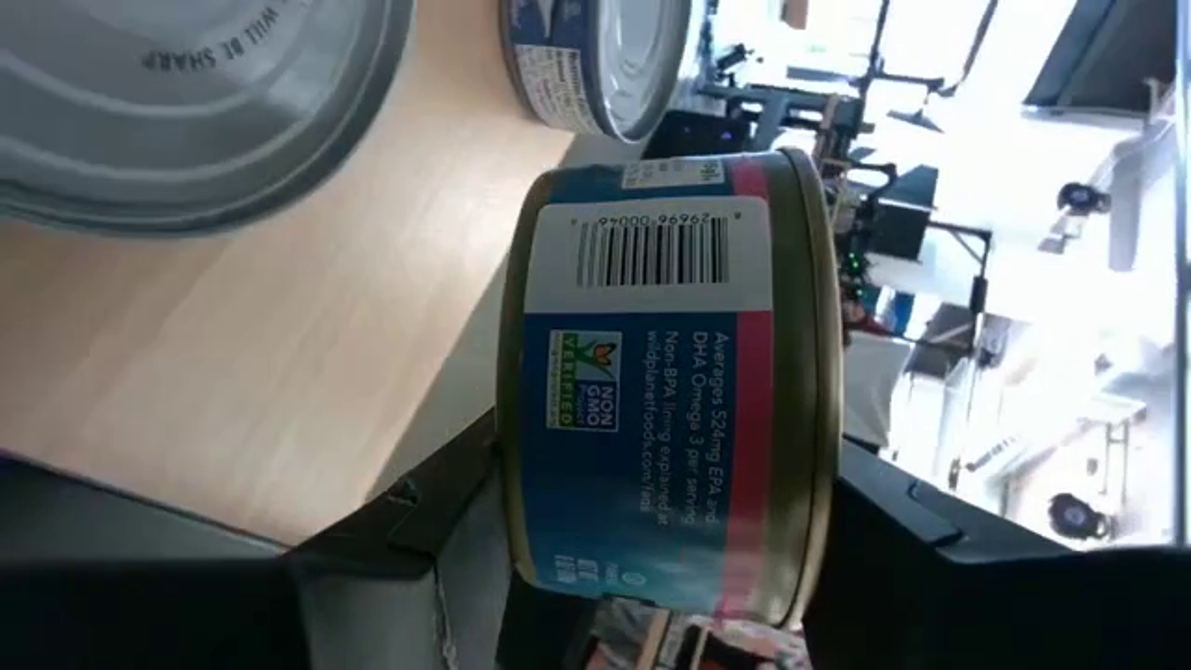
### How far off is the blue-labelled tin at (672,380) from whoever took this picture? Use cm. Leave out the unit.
7.6

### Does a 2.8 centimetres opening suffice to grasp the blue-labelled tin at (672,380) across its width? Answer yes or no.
no

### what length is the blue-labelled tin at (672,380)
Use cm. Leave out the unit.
6.6

